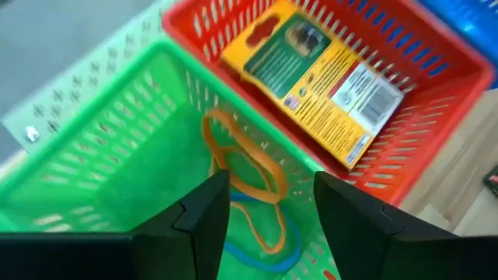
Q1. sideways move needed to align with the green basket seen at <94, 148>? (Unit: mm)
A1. 97 mm to the left

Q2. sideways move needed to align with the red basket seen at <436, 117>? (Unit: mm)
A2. 96 mm to the right

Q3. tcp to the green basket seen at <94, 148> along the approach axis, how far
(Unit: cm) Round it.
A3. around 3 cm

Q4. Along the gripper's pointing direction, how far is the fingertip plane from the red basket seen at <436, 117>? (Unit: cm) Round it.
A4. around 4 cm

